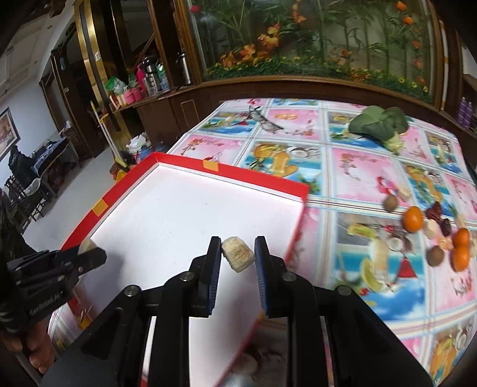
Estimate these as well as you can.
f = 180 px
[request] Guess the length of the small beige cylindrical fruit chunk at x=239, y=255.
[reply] Approximately 2 centimeters
